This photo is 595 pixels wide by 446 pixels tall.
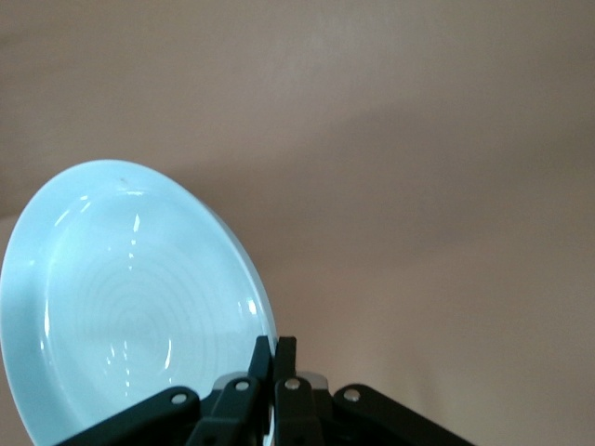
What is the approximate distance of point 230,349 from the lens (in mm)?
157

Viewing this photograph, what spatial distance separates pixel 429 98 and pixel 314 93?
0.433 ft

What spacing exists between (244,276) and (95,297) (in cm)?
7.7

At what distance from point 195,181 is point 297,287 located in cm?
18.4

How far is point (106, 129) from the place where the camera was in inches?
15.38

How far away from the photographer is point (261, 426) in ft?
0.399

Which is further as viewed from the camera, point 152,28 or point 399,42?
point 399,42

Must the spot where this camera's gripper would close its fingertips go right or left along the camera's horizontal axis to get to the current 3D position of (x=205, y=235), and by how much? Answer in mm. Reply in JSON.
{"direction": "left", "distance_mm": 30}

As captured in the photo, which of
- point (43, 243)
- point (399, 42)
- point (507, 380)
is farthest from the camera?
point (507, 380)

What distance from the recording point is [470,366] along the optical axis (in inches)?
20.87

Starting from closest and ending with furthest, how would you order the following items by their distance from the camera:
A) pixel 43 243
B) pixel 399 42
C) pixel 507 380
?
pixel 43 243 → pixel 399 42 → pixel 507 380

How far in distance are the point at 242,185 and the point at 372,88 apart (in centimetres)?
18.4

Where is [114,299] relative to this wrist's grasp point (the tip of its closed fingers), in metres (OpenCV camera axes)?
(-0.075, -0.025, 0.003)

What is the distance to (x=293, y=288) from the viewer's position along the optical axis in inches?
18.40

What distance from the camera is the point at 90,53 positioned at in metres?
0.367

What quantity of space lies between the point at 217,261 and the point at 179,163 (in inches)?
11.24

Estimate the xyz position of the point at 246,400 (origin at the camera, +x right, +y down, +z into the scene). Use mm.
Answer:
(-16, 54, 109)

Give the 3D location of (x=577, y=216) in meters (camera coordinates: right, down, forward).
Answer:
(0.367, -0.010, 0.471)

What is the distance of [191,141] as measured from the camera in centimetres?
40.2

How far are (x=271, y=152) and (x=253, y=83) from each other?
0.077 metres

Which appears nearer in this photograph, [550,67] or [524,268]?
[550,67]

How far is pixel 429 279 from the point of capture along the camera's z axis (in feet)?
1.573

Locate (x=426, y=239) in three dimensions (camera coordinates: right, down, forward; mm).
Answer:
(162, 19, 462)

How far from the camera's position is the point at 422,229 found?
1.501 feet

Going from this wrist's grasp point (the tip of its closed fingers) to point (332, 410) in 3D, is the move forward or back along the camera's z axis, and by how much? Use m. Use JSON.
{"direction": "back", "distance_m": 0.054}

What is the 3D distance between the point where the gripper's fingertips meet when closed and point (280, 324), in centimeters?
32.7

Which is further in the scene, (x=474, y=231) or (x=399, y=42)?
(x=474, y=231)
